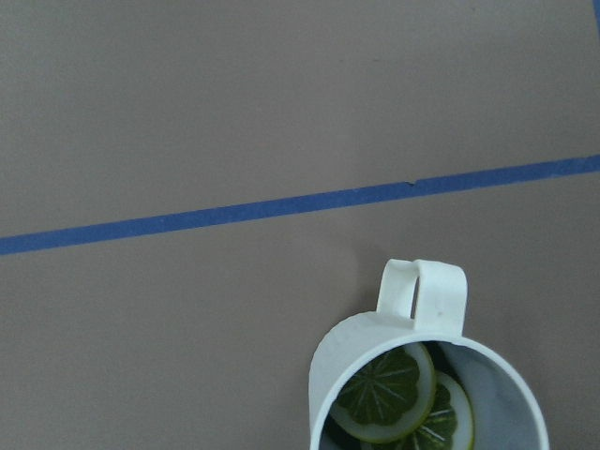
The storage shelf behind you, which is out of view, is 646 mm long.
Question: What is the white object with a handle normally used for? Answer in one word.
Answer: Drinking

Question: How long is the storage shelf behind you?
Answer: 646 mm

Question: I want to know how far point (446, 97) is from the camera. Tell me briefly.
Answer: Close to 24.4 centimetres.

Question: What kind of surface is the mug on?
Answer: A plain grey-brown surface with blue tape

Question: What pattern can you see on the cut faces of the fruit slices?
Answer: Radiating segments, like wheel spokes

